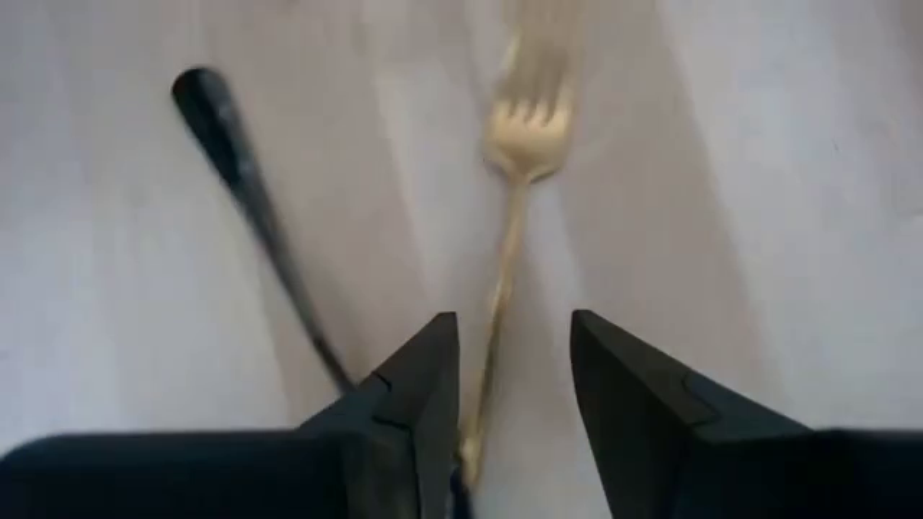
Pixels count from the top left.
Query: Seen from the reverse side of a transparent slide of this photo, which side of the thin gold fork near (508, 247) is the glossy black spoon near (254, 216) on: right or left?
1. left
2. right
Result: 2. right
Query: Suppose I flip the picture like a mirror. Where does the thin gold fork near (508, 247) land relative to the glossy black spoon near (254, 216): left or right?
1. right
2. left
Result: 2. left
